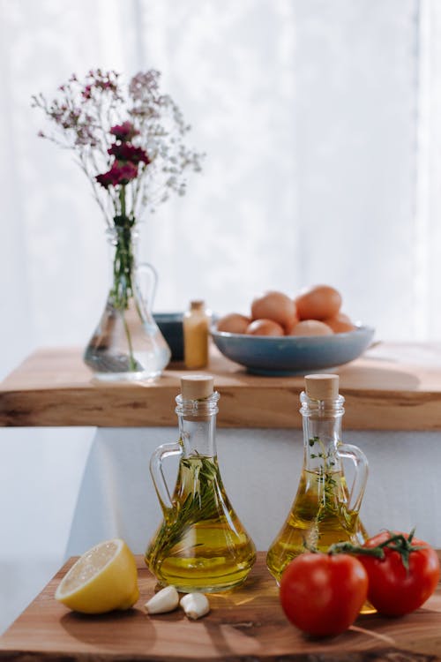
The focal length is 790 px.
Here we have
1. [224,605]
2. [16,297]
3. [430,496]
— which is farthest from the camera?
[16,297]

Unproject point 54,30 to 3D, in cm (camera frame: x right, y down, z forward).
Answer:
(-49, -89, 232)

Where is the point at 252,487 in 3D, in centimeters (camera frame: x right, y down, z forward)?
(5, 23, 113)

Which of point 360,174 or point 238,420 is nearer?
point 238,420

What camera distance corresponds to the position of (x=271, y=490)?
1.13m

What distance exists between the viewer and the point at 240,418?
1.13 meters

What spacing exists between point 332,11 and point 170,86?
546mm

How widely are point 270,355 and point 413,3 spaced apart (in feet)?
5.55

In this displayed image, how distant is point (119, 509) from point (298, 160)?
160cm

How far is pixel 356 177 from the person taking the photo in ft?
8.18

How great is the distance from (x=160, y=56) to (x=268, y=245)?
68 centimetres

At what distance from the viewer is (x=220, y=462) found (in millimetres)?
1134

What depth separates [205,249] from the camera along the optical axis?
253 centimetres

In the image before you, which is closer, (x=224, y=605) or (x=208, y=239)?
(x=224, y=605)

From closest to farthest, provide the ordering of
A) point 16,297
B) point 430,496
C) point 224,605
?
1. point 224,605
2. point 430,496
3. point 16,297

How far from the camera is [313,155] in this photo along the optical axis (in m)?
2.48

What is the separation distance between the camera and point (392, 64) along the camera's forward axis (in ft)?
8.02

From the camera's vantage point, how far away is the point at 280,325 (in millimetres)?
1246

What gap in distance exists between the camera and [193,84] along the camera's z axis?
2447 millimetres

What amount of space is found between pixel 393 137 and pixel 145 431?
5.43ft

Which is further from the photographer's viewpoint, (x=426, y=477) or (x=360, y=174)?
(x=360, y=174)

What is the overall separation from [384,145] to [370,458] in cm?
159

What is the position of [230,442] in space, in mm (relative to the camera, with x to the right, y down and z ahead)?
(15, 162, 1137)
